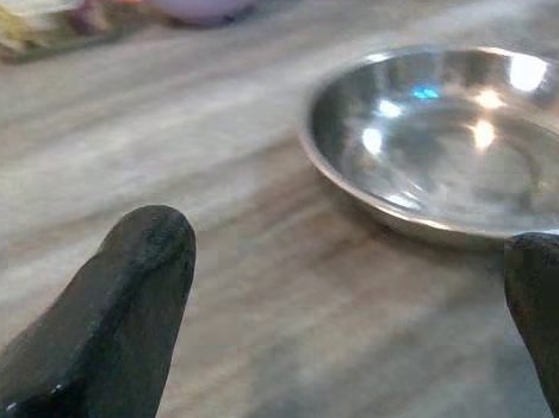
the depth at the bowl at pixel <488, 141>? The depth is 24.1 cm.
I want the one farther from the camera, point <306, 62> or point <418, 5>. Point <418, 5> is more distant.
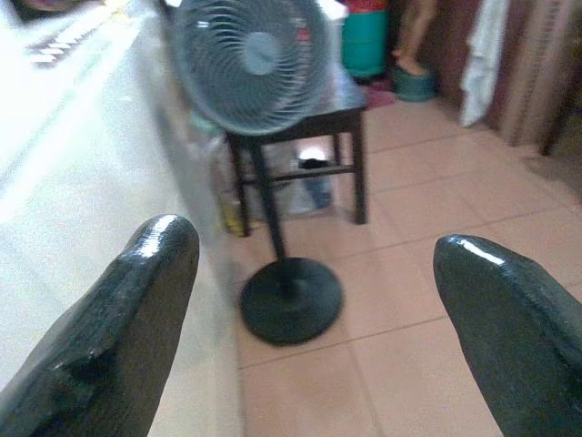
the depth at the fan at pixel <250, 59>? The depth is 54.2 cm.
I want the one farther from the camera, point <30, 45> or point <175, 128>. Point <175, 128> is more distant.
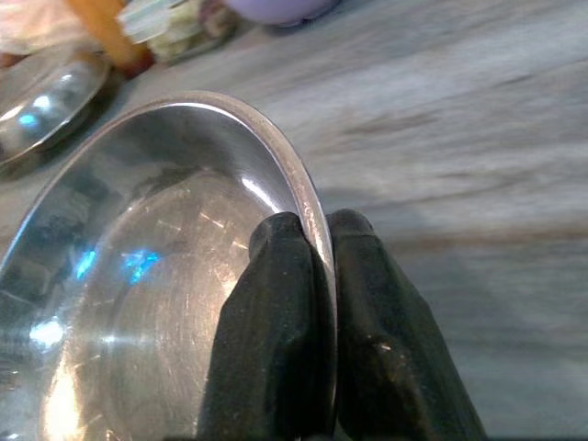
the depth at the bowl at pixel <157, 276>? The depth is 15.6 cm.
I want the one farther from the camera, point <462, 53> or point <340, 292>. Point <462, 53> is more distant.
